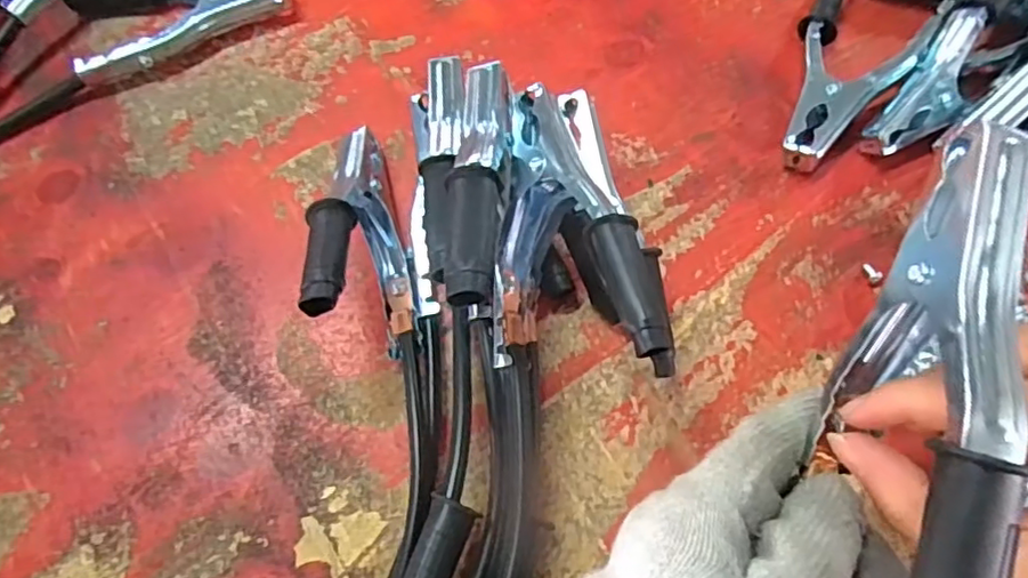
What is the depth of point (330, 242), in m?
0.324
